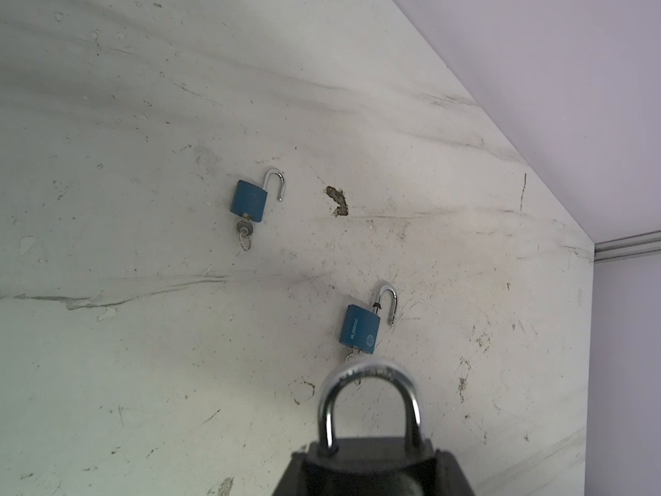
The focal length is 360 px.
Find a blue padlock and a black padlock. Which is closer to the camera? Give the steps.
Blue padlock: pixel (360, 331), depth ≈ 33.3 cm
Black padlock: pixel (371, 477), depth ≈ 8.0 cm
Comparison: 8.0 < 33.3
Answer: black padlock
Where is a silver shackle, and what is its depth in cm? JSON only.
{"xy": [371, 366], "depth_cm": 8.7}
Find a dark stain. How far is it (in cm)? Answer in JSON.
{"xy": [336, 193], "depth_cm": 35.4}
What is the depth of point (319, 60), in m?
0.36
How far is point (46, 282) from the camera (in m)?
0.21
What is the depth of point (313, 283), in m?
0.33
